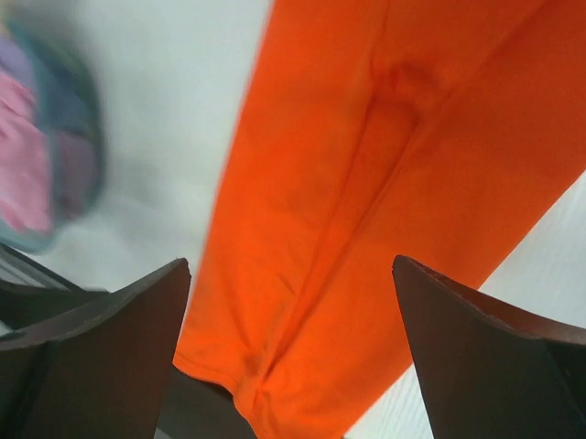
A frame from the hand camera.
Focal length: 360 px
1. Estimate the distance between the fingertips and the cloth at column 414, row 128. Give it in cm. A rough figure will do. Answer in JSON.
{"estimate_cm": 17}
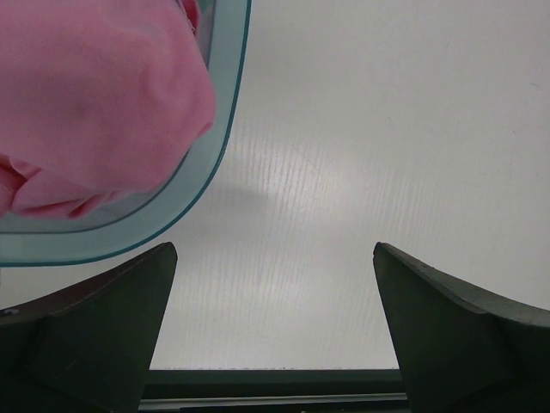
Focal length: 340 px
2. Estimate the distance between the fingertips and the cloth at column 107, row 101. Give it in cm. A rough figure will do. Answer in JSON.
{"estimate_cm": 9}
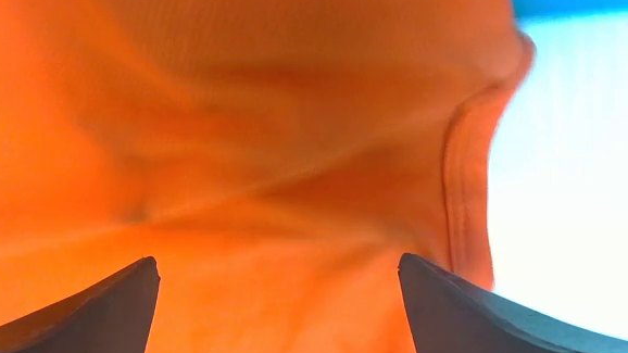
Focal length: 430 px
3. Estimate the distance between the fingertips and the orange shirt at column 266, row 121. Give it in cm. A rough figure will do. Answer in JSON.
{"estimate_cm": 5}
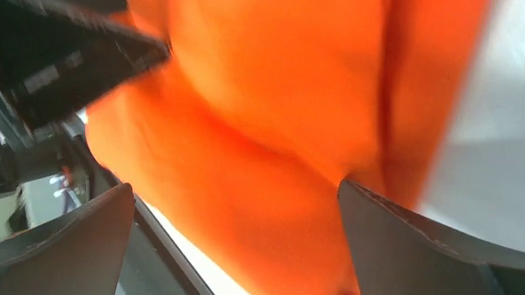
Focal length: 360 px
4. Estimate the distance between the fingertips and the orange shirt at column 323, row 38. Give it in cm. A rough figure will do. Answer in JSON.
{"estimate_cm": 7}
